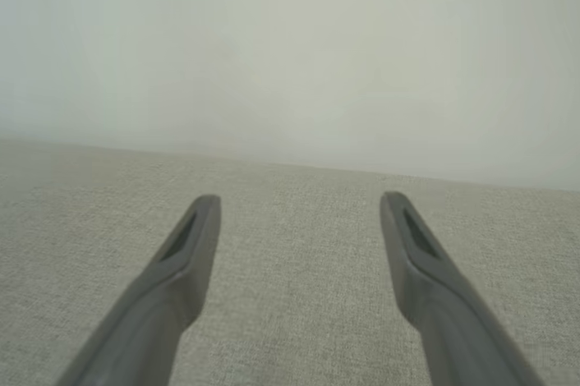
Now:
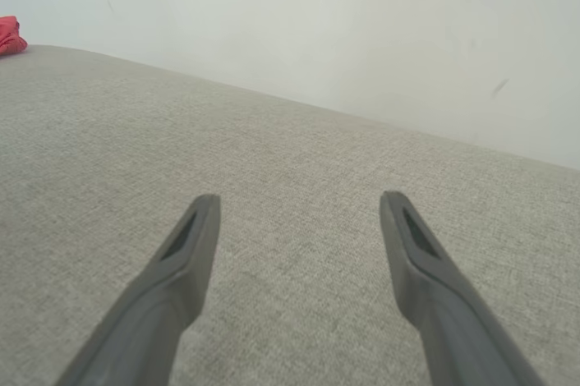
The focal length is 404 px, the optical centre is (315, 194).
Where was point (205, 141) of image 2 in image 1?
[8, 219]
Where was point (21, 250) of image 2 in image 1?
out of view
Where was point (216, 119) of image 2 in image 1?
[18, 194]
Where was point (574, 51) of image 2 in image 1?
[311, 77]
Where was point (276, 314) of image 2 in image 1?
[61, 336]
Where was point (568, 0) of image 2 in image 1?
[296, 42]
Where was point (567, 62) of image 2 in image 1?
[308, 85]
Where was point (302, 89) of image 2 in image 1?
[116, 128]
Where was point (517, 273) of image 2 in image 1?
[220, 269]
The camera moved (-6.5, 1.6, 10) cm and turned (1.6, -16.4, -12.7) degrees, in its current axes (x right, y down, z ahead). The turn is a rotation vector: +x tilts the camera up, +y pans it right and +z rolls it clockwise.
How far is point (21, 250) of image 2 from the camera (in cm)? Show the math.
In image 1: out of view, so can't triangulate
Estimated depth: about 13.7 cm
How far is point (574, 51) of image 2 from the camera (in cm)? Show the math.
In image 1: (311, 77)
Lens distortion: small
Corrected for the turn = (311, 77) rotated by (-1.6, 16.4, 12.7) degrees = (454, 99)
Disparity in x = 454 - 574 = -120 px
Pixels from centre = 454 - 315 = 139 px
Depth = (focal length * move right - pixels from centre * move ahead) / disparity = (404 * (-6.5) - 139 * 10) / (-120) = (-2626 - 1390) / (-120) = -4016 / (-120) = 33.5 cm
